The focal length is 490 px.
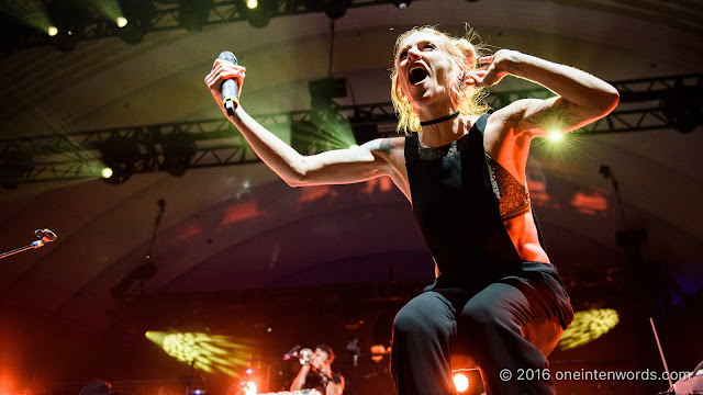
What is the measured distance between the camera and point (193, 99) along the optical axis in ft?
33.9

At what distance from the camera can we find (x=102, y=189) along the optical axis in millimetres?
11211

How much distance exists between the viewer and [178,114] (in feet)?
34.7

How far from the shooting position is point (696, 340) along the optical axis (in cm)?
1108

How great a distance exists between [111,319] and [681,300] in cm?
1387

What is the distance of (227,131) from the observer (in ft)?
29.0

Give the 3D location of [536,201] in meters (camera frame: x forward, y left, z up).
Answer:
(12.04, -4.54, -0.09)

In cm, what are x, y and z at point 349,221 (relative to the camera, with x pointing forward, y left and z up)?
(1349, 5, -65)

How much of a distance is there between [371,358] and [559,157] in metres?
6.39

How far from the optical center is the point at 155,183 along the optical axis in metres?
11.6

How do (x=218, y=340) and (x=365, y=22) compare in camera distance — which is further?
(x=218, y=340)

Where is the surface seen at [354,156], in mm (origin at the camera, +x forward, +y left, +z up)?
(1853, -10, 155)

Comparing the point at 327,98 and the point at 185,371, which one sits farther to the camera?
the point at 185,371

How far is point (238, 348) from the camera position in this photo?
44.2 ft

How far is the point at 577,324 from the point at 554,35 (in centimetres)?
705

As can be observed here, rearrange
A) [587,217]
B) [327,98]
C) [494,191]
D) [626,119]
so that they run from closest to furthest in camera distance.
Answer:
[494,191] < [327,98] < [626,119] < [587,217]

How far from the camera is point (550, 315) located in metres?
1.35

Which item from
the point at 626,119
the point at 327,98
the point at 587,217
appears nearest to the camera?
the point at 327,98

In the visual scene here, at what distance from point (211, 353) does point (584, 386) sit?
9.46 meters

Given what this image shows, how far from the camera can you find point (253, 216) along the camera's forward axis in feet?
42.0

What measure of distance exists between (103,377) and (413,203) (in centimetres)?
1423

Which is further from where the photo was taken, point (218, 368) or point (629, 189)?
point (218, 368)

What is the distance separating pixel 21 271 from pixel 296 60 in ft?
26.6
